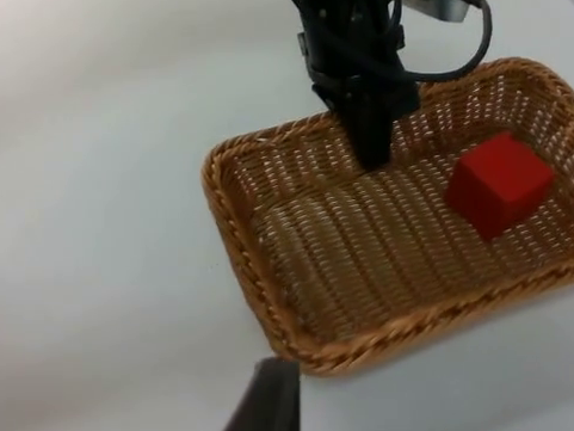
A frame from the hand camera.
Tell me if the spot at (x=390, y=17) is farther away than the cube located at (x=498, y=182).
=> no
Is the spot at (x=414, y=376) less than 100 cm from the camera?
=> yes
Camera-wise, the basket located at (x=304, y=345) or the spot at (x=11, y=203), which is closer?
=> the basket located at (x=304, y=345)
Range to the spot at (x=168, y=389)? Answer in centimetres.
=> It's roughly 50.9 cm from the lens.
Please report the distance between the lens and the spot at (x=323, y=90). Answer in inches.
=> 19.9 in, roughly.
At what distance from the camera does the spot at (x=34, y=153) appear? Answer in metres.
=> About 0.617 m.
